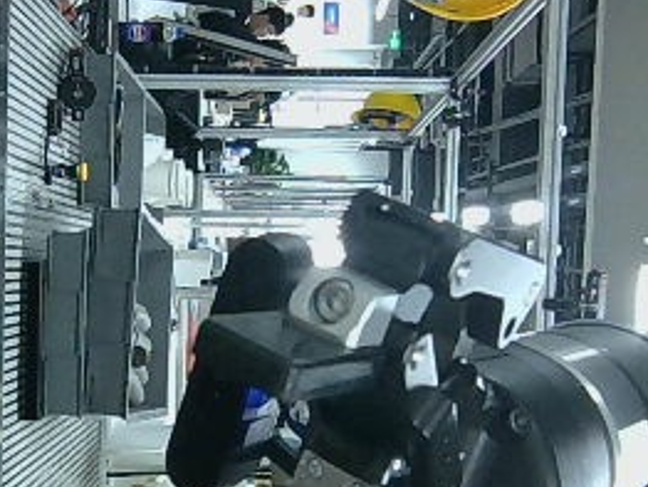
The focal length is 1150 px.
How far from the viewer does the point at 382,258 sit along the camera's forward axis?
0.281 meters

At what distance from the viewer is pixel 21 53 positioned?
2080 mm

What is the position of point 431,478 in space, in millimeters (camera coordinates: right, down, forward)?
(24, 53, 257)

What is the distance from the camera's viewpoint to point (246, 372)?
0.987 ft

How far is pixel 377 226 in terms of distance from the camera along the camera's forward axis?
279 millimetres

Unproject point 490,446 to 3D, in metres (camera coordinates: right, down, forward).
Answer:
(0.042, 0.051, 0.292)

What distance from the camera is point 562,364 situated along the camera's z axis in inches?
12.71

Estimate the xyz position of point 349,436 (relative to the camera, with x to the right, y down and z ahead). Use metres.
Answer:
(0.006, 0.045, 0.267)

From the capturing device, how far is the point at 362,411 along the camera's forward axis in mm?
270

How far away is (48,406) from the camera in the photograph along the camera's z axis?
2.242m

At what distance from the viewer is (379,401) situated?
26.8 centimetres

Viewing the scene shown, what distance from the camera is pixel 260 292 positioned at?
342mm
